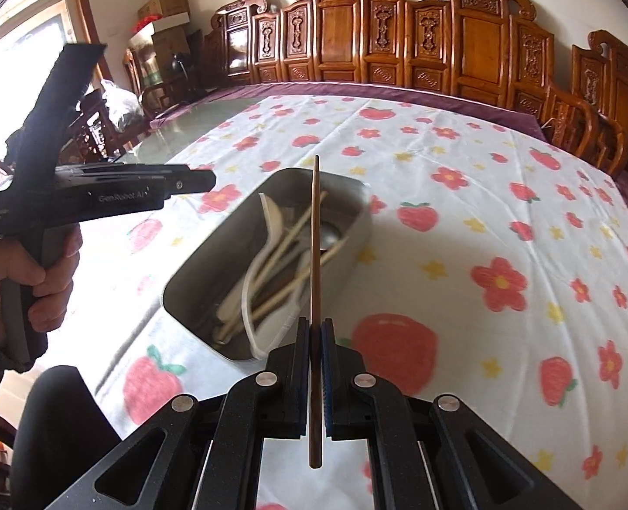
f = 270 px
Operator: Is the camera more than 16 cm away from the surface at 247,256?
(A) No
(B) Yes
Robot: (B)
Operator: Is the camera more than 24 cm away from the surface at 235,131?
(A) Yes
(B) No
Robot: (A)
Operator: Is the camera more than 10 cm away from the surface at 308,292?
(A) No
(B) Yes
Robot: (B)
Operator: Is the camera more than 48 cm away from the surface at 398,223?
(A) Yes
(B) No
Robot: (B)
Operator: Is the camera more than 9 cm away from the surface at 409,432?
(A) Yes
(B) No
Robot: (B)
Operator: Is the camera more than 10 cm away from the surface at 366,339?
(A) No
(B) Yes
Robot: (B)
